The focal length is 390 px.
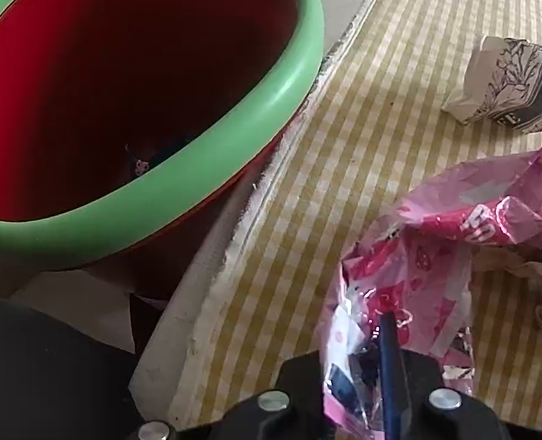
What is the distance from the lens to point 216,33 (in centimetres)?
29.0

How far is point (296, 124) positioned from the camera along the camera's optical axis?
0.602 ft

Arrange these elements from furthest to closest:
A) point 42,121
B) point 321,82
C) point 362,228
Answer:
point 42,121 → point 321,82 → point 362,228

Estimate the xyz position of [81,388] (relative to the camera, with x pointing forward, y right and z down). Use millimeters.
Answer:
(126, -74, 60)

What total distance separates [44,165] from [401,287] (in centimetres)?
31.1

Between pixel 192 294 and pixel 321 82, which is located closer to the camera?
pixel 192 294

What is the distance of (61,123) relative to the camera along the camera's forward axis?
0.312 meters

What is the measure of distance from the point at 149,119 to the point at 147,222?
260mm

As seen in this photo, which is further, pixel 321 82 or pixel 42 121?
pixel 42 121

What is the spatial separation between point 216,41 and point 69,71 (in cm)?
13.2

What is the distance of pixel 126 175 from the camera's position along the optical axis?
0.382m

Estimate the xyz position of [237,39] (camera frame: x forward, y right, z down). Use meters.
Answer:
(0.284, -0.032, -0.138)

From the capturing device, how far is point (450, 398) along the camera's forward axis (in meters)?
0.070

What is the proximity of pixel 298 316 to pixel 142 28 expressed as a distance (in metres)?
0.274

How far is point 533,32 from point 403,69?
5.22 inches

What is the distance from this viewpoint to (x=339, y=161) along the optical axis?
7.10 inches

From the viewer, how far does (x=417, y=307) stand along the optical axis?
0.116m

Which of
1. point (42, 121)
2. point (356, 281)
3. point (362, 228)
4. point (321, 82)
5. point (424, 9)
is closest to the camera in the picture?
point (356, 281)

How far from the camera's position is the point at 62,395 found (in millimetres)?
118

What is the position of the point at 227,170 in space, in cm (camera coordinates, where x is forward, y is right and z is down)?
(14.7, -1.7, -1.9)

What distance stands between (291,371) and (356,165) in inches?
4.51

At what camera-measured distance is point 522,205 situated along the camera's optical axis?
11.3 cm
